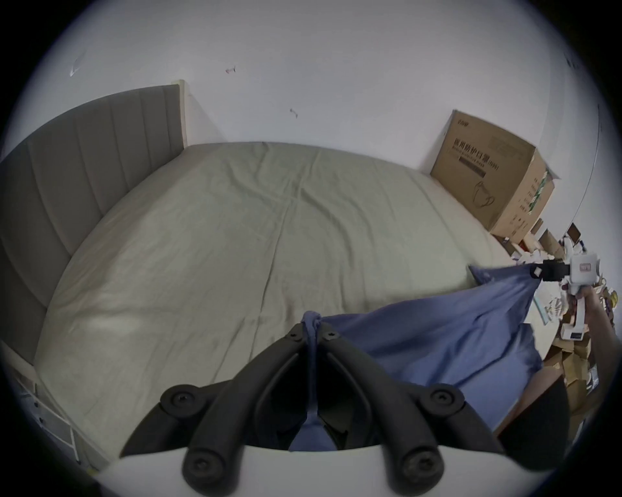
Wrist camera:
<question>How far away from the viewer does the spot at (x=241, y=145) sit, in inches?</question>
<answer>29.9 inches.</answer>
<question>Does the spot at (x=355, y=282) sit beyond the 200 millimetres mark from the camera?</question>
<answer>Yes.</answer>
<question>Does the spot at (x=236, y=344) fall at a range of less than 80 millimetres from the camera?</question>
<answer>No.</answer>
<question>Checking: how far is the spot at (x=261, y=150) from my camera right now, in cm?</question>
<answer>71.5 centimetres.</answer>
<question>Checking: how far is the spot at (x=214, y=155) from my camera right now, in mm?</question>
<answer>634 millimetres.</answer>
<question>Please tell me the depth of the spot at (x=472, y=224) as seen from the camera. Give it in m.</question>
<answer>0.599 metres.</answer>
